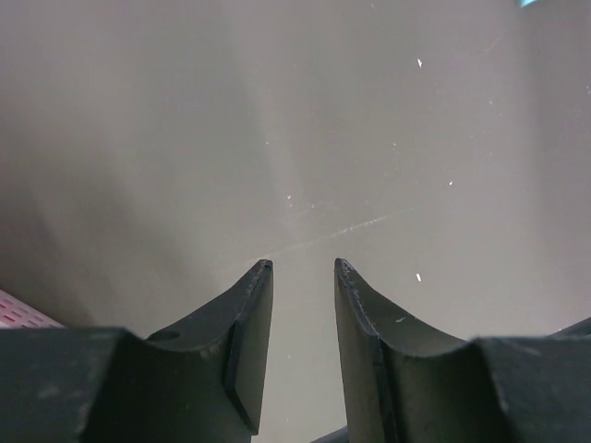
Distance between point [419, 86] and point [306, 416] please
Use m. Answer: That's roughly 0.31 m.
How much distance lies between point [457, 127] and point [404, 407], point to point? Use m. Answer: Just about 0.31 m.
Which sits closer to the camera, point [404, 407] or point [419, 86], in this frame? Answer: That would be point [404, 407].
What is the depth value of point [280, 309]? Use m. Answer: Estimated at 0.30 m.
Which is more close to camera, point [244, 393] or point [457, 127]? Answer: Point [244, 393], it seems.
